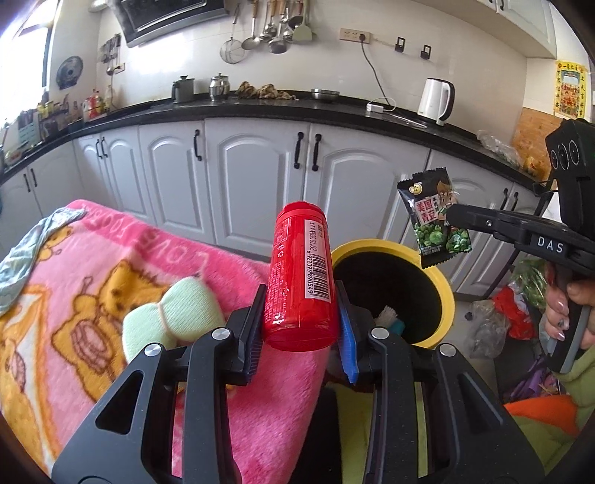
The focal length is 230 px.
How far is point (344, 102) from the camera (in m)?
1.019
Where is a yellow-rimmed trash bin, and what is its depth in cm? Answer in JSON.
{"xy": [444, 286], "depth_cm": 39.0}
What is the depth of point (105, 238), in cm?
34.3
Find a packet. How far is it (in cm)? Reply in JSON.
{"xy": [431, 212], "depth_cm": 16.6}
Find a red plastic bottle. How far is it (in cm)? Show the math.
Position in the image: (301, 275)
Edge pixels: (268, 274), (333, 279)
Size in the image = sqrt((333 - 268)^2 + (279 - 274)^2) = 65 px
Physical size ≈ 3.1 cm
Depth = focal length * physical size / size in the image = 230 * 3.1 / 65 = 11.0 cm
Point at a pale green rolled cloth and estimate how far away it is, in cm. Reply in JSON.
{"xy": [174, 317], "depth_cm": 20.1}
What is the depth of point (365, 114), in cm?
62.7
